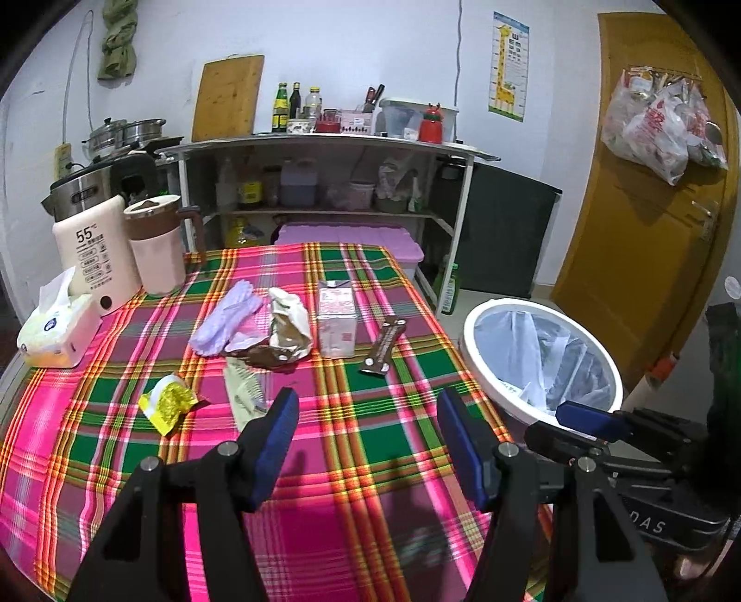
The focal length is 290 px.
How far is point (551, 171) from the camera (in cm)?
119.9
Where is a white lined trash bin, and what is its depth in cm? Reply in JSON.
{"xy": [531, 358], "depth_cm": 41.0}
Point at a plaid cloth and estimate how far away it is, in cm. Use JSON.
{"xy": [366, 515], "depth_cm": 15.8}
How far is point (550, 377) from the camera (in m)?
0.39
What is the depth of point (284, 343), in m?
0.27
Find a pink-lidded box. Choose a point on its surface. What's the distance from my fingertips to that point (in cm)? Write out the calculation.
Where the fingertips would meet: pixel (365, 392), depth ≈ 13.1 cm
Pink-lidded box: pixel (335, 304), depth ≈ 26.8 cm
Ahead = object depth − fingertip depth = 26.8 − 13.1 = 13.7 cm
Right of the fingertips ≈ -2.8 cm
Down from the fingertips ≈ -4.8 cm
Straight-line distance = √(ahead² + right² + down²) = √(13.7² + (-2.8)² + (-4.8)²) = 14.8 cm
